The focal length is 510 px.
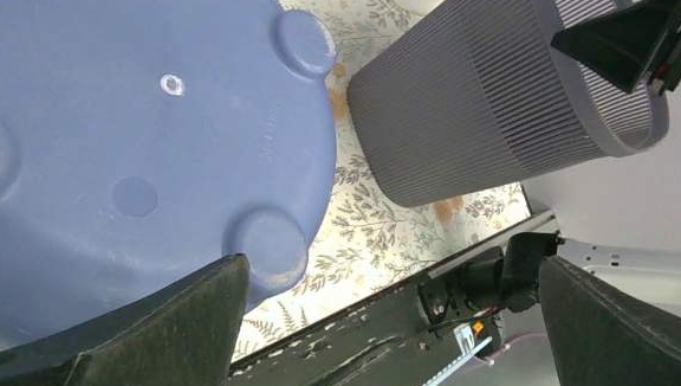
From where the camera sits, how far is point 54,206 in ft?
0.581

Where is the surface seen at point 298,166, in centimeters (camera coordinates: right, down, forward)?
(-1.9, -1.2, 24.0)

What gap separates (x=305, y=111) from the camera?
0.825ft

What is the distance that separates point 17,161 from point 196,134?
0.062 metres

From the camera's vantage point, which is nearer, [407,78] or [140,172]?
[140,172]

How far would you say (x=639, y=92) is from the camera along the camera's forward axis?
0.521m

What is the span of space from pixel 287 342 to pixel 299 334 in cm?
1.6

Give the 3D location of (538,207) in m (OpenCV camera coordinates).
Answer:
(0.373, 0.028, 0.917)

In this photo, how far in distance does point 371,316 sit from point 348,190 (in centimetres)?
15.3

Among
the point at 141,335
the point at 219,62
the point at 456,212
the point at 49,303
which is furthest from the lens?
the point at 456,212

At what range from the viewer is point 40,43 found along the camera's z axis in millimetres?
188

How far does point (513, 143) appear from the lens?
0.496m

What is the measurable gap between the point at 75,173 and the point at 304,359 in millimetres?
384

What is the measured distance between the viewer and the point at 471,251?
0.733m

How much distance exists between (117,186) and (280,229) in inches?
2.50

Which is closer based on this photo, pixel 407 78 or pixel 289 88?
pixel 289 88

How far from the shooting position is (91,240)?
0.596ft

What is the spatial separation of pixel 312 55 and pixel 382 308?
1.330 feet

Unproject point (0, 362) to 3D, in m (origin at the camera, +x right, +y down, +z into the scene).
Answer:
(-0.049, 0.025, 0.080)

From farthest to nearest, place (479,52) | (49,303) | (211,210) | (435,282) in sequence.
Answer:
(435,282) → (479,52) → (211,210) → (49,303)

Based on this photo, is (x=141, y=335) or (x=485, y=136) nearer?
(x=141, y=335)

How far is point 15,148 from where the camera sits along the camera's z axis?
17.2 cm

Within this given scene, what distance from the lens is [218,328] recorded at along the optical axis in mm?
130
